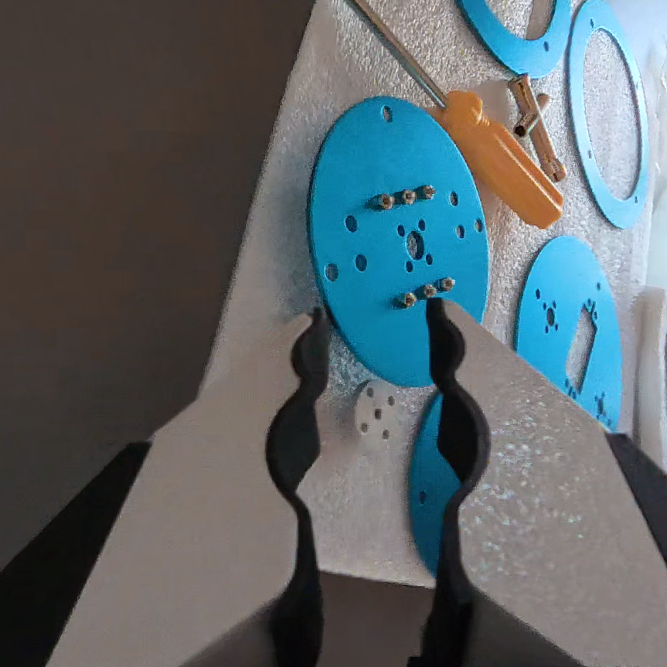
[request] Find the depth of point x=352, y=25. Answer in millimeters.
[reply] 186 millimeters
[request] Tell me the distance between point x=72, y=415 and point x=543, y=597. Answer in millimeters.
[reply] 94 millimeters
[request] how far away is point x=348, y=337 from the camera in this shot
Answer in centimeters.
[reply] 15.5 centimeters
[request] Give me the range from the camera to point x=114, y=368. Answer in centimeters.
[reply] 13.0 centimeters
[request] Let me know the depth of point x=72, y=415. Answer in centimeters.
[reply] 12.4 centimeters
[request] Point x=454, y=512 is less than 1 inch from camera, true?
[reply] no
